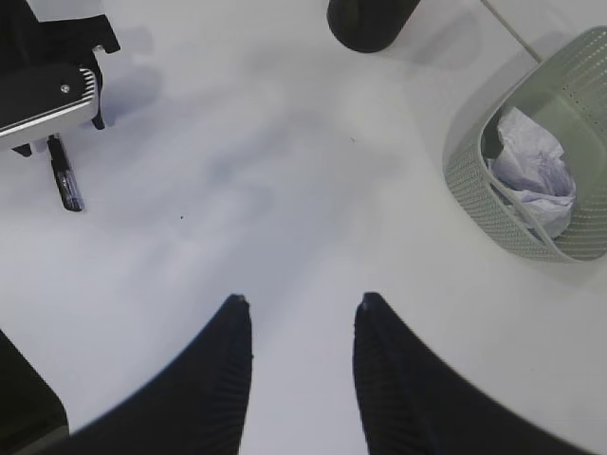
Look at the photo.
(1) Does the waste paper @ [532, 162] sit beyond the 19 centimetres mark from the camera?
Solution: yes
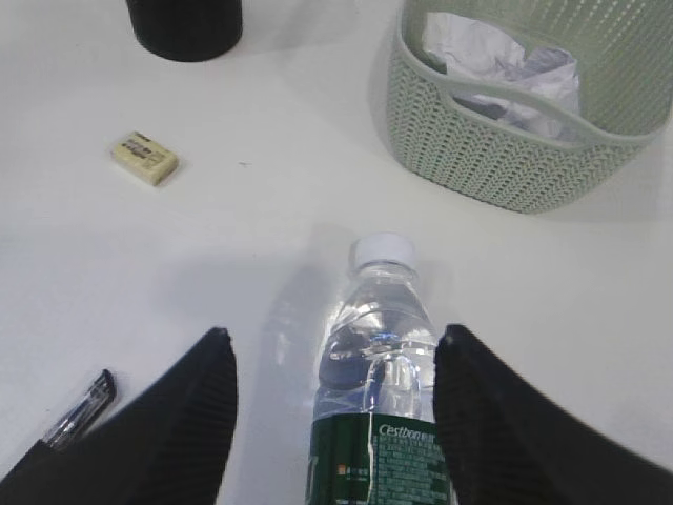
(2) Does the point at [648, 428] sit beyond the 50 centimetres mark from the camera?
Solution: no
